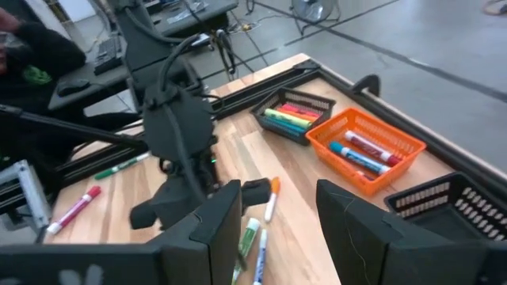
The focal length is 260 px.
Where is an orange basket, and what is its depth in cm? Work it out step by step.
Position in the image: (352, 119)
Endpoints: (331, 119), (402, 174)
Size in the image = sqrt((402 - 331)^2 + (174 - 119)^2) = 90 px
Physical size: about 15.3 cm
Depth = focal length * physical size / size in the image = 260 * 15.3 / 90 = 44.2 cm
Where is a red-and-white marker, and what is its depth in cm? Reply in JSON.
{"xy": [59, 225], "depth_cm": 51.3}
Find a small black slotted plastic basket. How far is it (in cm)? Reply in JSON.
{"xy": [315, 104], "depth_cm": 55.7}
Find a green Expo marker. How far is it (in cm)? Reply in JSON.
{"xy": [106, 173], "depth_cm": 61.1}
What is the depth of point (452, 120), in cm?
159.6
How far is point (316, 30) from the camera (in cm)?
320.7
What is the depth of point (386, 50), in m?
2.422
